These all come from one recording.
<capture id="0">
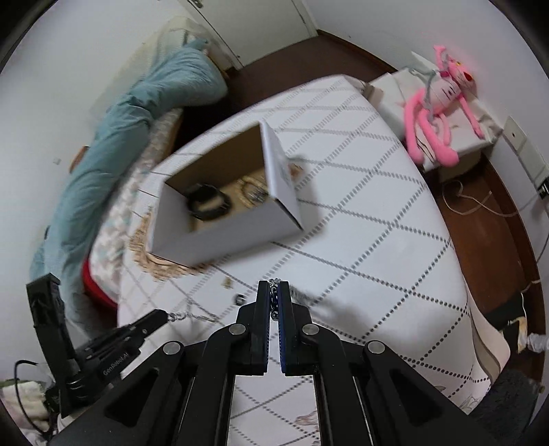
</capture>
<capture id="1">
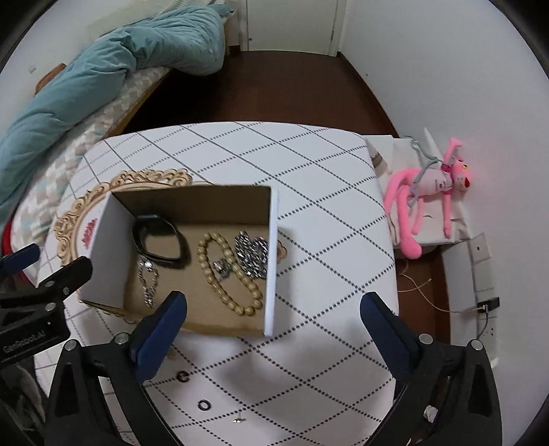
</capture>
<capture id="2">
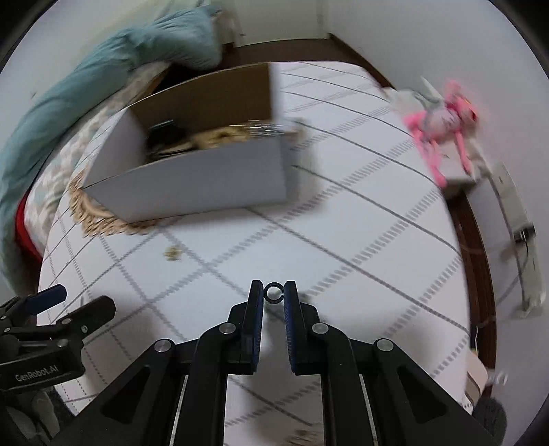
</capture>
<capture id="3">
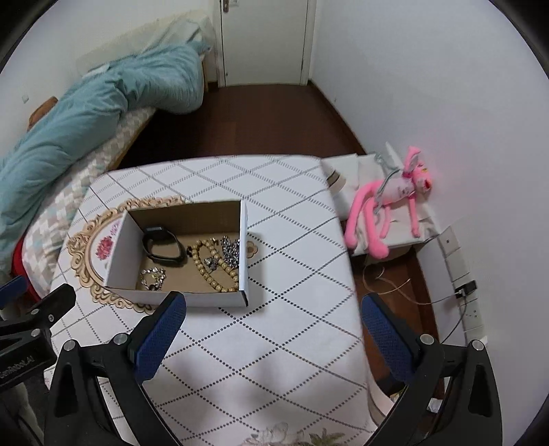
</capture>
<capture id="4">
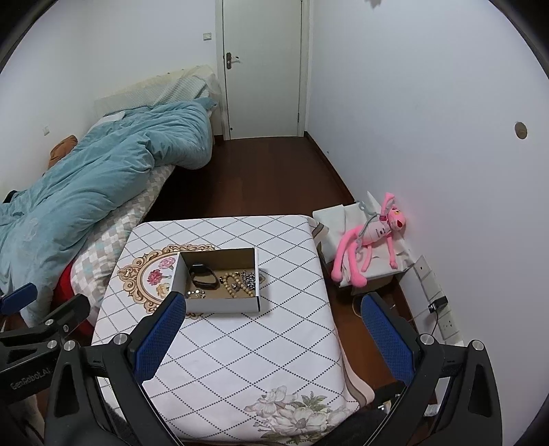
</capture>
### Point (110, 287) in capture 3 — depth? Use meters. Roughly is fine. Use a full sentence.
From where the picture was taken, point (110, 287) in capture 3 is about 0.20 m away.

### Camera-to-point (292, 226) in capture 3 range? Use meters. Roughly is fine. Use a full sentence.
The distance between the lens and point (292, 226) in capture 3 is 0.33 m.

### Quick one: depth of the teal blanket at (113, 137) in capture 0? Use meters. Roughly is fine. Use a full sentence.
The z-distance from the camera to the teal blanket at (113, 137) in capture 0 is 0.46 m.

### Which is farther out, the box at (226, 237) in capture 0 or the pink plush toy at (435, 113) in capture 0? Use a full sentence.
Between the box at (226, 237) in capture 0 and the pink plush toy at (435, 113) in capture 0, the more distant from the lens is the pink plush toy.

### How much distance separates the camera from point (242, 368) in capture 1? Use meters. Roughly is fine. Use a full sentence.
Along the camera's viewing axis, point (242, 368) in capture 1 is 0.18 m out.

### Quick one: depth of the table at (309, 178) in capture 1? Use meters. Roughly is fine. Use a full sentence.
The camera sees the table at (309, 178) in capture 1 at a depth of 0.27 m.

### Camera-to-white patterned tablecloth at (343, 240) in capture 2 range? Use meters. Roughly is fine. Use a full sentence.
The white patterned tablecloth at (343, 240) in capture 2 is at a depth of 0.15 m.

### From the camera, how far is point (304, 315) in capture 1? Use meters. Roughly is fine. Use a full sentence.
The picture puts point (304, 315) in capture 1 at a depth of 0.20 m.

